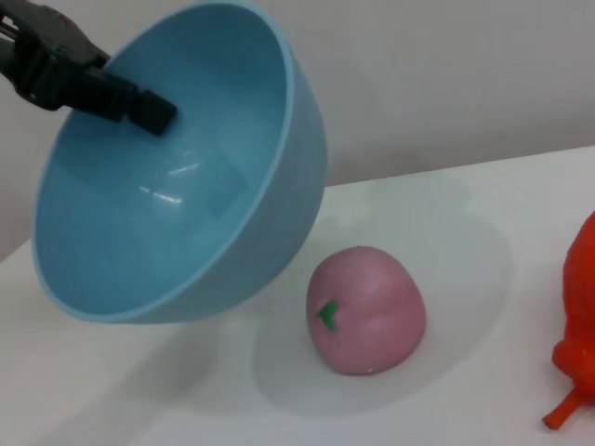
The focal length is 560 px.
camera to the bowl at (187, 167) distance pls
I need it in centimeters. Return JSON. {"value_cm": 33.2}
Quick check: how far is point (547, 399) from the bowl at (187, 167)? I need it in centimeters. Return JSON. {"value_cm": 22.2}
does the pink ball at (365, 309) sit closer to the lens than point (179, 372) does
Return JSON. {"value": true}
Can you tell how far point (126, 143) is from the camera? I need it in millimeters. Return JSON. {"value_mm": 328}
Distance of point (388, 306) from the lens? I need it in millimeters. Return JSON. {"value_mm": 265}
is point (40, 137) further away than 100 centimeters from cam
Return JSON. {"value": false}
